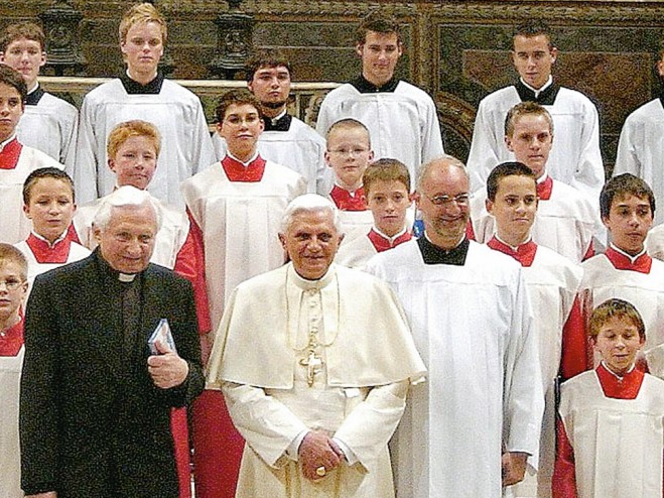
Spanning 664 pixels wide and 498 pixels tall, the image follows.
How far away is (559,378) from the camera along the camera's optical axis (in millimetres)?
6241

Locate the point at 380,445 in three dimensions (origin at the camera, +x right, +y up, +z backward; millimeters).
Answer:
(159, -645, -5005)

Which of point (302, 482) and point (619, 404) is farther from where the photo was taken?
point (619, 404)

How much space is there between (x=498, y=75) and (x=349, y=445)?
677 centimetres

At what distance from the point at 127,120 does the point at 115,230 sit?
2305mm

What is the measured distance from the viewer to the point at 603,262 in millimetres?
6391

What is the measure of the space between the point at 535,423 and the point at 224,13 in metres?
4.91

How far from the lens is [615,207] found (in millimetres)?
6360

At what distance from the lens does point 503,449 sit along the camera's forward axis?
215 inches

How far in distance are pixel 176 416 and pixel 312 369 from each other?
866mm

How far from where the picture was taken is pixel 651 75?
1148 centimetres

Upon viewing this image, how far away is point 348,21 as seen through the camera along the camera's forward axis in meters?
11.1

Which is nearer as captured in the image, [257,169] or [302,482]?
[302,482]

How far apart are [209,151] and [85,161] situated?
621 mm

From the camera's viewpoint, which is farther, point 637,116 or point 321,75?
point 321,75

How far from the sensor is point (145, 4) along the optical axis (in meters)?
7.34

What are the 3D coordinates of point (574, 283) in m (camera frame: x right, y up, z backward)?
(0.99, -0.14, -6.23)

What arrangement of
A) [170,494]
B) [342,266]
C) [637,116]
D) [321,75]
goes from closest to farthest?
[170,494] < [342,266] < [637,116] < [321,75]

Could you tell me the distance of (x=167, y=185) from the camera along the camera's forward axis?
7.38 metres

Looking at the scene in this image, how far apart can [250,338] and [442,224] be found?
0.81 metres

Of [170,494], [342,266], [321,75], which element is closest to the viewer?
[170,494]

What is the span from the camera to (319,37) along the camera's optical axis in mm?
11052

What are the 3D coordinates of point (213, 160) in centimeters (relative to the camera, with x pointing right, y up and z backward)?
(-59, 44, -758)
